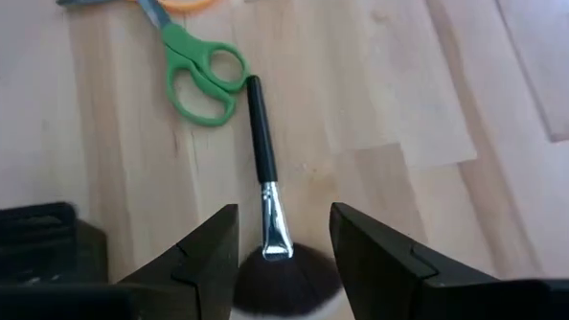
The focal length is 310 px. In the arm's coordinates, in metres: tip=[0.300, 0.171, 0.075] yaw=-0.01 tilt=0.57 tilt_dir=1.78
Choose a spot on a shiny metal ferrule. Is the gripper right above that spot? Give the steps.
Shiny metal ferrule: pixel (278, 250)
Where the gripper would land: (298, 224)
Gap right in the image ≈ -0.012 m
Gap up in the image ≈ -0.014 m
Image right, in the arm's axes = (cos(yaw), sin(yaw)) = (cos(-0.01), sin(-0.01)) = (1.000, -0.010)
Image up, in the arm's axes = (-sin(yaw), cos(yaw)) = (0.010, 1.000)
Move = gap right × image right + gap up × image up = -0.012 × (1.000, -0.010) + (-0.014) × (0.010, 1.000) = (-0.012, -0.014) m
Target = tip + move = (0.300, 0.171) + (-0.012, -0.014) = (0.288, 0.157) m
Distance to move = √((-0.012)² + (-0.014)²) = 0.018 m
Lined up (within 0.02 m)? 0.018 < 0.02, so yes
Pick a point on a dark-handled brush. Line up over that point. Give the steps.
Dark-handled brush: pixel (288, 283)
Where the gripper would land: (298, 224)
Gap right in the image ≈ -0.007 m
Gap up in the image ≈ -0.033 m
Image right, in the arm's axes = (cos(yaw), sin(yaw)) = (cos(-0.01), sin(-0.01)) = (1.000, -0.010)
Image up, in the arm's axes = (-sin(yaw), cos(yaw)) = (0.010, 1.000)
Move = gap right × image right + gap up × image up = -0.007 × (1.000, -0.010) + (-0.033) × (0.010, 1.000) = (-0.007, -0.033) m
Target = tip + move = (0.300, 0.171) + (-0.007, -0.033) = (0.293, 0.138) m
Distance to move = √((-0.007)² + (-0.033)²) = 0.034 m
Already lined up (within 0.02 m)? 0.034 ≥ 0.02, so no
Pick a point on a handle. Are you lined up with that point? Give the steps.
Handle: pixel (259, 123)
Where the gripper would land: (298, 224)
Gap right in the image ≈ -0.023 m
Gap up in the image ≈ 0.064 m
Image right, in the arm's axes = (cos(yaw), sin(yaw)) = (cos(-0.01), sin(-0.01)) = (1.000, -0.010)
Image up, in the arm's axes = (-sin(yaw), cos(yaw)) = (0.010, 1.000)
Move = gap right × image right + gap up × image up = -0.023 × (1.000, -0.010) + 0.064 × (0.010, 1.000) = (-0.022, 0.064) m
Target = tip + move = (0.300, 0.171) + (-0.022, 0.064) = (0.278, 0.235) m
Distance to move = √((-0.022)² + 0.064²) = 0.068 m
Lined up (within 0.02 m)? 0.068 ≥ 0.02, so no
